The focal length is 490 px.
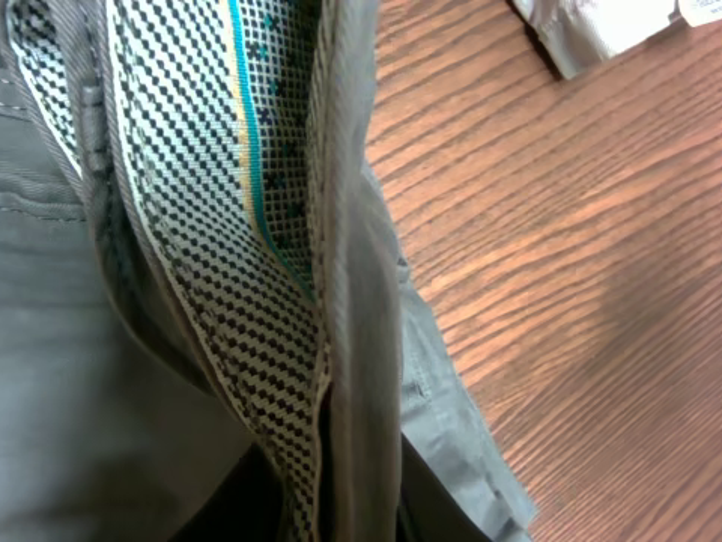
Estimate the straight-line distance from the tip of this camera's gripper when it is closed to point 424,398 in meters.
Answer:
0.13

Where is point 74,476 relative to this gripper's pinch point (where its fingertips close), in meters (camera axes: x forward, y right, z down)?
(0.074, -0.098, 0.040)

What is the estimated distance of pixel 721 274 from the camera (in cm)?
28.4

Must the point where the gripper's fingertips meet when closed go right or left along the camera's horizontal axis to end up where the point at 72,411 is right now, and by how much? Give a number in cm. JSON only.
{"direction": "left", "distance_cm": 9.8}

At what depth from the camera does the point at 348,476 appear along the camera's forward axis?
7.0cm

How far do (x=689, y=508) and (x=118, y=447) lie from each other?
0.957ft

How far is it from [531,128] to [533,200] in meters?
0.04

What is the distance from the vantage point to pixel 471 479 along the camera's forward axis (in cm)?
22.3

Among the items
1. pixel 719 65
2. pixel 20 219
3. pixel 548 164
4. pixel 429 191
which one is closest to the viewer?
pixel 20 219

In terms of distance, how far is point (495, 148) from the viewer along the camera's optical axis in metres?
0.24

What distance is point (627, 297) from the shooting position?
0.26m

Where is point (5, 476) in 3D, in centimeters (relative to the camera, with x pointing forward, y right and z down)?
(16.2, -12.4, 7.1)

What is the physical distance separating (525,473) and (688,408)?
107 mm

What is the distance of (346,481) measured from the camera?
6.9cm

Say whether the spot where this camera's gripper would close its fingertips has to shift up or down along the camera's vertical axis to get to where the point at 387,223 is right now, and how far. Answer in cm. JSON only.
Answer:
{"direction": "up", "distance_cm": 5.5}

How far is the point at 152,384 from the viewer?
17.8 centimetres

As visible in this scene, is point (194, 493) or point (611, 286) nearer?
point (194, 493)

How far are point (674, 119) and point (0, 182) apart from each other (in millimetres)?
323

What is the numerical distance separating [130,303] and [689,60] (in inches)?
12.44

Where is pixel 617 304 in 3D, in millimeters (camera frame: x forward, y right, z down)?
(259, 133, 18)

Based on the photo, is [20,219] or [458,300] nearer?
[20,219]

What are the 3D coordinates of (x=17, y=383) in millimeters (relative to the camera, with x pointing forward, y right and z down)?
(163, -120, 39)

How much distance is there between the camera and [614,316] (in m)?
0.26

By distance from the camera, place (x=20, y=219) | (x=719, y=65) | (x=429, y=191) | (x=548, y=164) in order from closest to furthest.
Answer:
(x=20, y=219) < (x=429, y=191) < (x=548, y=164) < (x=719, y=65)

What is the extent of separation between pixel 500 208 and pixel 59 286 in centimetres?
19.1

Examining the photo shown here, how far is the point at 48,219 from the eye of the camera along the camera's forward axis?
16.7 centimetres

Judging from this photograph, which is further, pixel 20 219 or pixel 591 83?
pixel 591 83
